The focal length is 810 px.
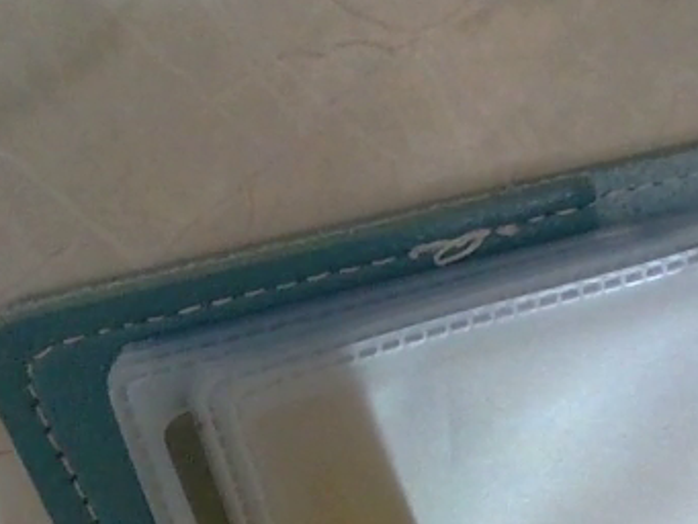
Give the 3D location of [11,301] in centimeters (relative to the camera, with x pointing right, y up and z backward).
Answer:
(-2.9, -0.4, -7.3)

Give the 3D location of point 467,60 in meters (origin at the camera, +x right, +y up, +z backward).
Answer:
(0.011, 0.017, -0.072)

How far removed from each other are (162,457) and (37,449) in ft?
0.037

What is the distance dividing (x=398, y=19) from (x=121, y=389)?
0.040 metres

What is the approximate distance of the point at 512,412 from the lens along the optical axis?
3.00 inches

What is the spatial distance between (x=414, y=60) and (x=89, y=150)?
0.092 feet

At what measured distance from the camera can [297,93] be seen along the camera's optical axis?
7.0 cm

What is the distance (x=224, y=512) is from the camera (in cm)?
7.8

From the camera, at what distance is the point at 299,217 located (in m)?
0.075

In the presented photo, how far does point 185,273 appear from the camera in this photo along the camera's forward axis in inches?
2.89

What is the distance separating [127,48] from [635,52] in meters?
0.044

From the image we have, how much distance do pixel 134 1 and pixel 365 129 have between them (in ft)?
0.068

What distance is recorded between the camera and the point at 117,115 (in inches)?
2.68

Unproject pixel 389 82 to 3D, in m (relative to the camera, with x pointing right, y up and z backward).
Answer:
(0.004, 0.015, -0.071)

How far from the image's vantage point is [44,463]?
75mm

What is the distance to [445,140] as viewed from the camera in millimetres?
74

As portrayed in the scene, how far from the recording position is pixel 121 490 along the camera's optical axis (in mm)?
76
